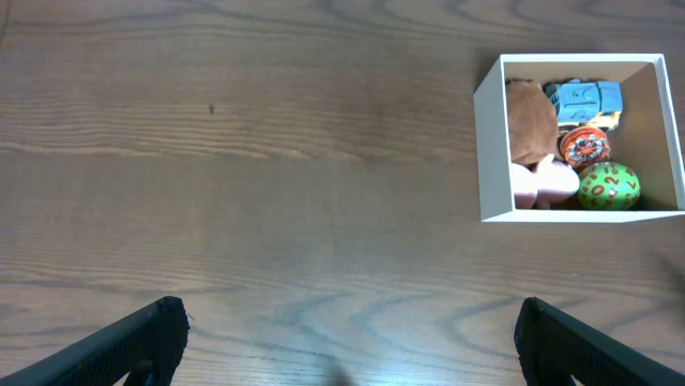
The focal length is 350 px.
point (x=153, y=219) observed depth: 48.9 cm
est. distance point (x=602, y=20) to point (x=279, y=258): 59.4 cm
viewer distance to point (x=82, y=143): 51.4 cm
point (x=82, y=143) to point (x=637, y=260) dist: 79.8 cm
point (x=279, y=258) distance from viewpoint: 47.2 cm
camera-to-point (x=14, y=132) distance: 52.2 cm
